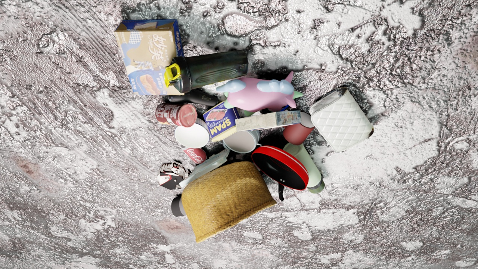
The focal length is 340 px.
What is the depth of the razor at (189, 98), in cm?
106.4
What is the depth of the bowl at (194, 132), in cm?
114.1
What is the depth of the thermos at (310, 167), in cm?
122.0
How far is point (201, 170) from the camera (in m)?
1.198
